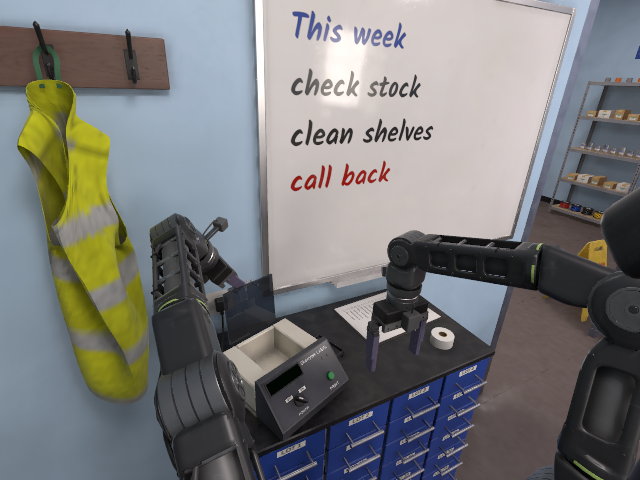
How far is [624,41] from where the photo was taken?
463.9cm

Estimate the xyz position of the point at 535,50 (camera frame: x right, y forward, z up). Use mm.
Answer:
(763, 1272, 671)

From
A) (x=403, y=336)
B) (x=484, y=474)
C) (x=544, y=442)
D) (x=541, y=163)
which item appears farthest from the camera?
(x=544, y=442)

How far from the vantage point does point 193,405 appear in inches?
16.11

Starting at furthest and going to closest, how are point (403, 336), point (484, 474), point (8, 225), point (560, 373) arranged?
point (560, 373) → point (484, 474) → point (403, 336) → point (8, 225)

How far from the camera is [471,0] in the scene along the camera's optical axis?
1074 mm

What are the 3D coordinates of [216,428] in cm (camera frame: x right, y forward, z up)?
(-11.6, 40.3, -21.1)

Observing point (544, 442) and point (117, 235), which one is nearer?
point (117, 235)

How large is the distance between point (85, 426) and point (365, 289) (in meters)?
0.97

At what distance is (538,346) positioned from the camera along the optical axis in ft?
8.43

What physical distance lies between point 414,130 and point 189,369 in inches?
39.38

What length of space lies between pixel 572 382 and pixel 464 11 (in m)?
2.29

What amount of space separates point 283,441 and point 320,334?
372mm

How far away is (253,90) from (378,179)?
0.48m

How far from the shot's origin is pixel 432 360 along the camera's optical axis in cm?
103.1

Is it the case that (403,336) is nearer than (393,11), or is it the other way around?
(393,11)

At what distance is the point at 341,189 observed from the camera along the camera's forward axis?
1.12 metres

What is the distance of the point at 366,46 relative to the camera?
0.98 m

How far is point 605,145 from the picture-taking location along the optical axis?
4703 millimetres

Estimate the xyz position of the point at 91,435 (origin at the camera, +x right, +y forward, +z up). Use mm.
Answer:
(-671, 1054, -574)

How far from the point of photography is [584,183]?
16.114 ft

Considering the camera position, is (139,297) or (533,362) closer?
(139,297)

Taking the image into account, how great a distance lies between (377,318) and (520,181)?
1.15m
